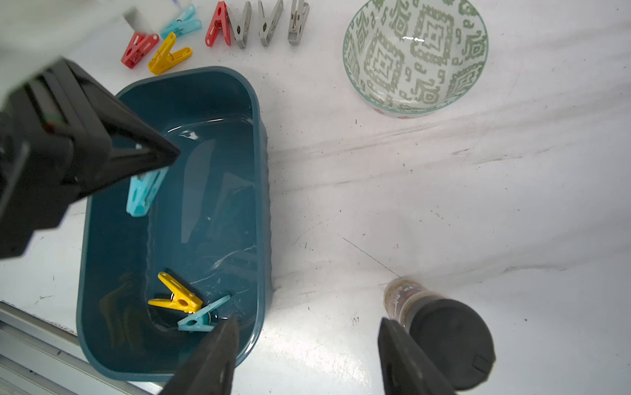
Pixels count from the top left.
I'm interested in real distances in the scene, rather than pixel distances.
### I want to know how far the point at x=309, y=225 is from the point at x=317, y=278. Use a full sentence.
The vector from the point at x=309, y=225 to the point at x=317, y=278 has a length of 4.9cm.

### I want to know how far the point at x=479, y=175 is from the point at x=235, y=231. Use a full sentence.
The vector from the point at x=479, y=175 to the point at x=235, y=231 has a length of 25.0cm.

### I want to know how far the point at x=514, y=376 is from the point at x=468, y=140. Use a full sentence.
The vector from the point at x=514, y=376 to the point at x=468, y=140 has a length of 19.6cm.

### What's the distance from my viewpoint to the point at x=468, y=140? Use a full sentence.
In this image, the depth of the point at x=468, y=140 is roughly 25.3cm.

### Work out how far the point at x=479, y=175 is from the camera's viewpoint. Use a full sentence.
The point at x=479, y=175 is at a depth of 24.6cm.

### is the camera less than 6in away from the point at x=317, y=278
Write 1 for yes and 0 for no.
0

